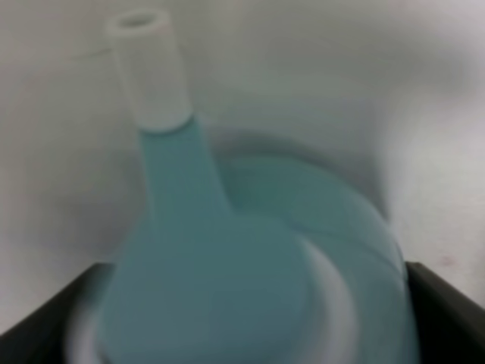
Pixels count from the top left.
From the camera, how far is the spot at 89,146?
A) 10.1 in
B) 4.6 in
B) 4.6 in
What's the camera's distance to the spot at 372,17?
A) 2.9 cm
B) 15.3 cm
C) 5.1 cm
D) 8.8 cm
D) 8.8 cm
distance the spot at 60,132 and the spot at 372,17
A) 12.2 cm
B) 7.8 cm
B) 7.8 cm
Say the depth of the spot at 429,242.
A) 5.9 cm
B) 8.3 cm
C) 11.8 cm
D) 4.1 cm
C) 11.8 cm
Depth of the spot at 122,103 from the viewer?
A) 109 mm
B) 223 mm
A) 109 mm
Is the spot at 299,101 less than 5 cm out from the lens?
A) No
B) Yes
A) No
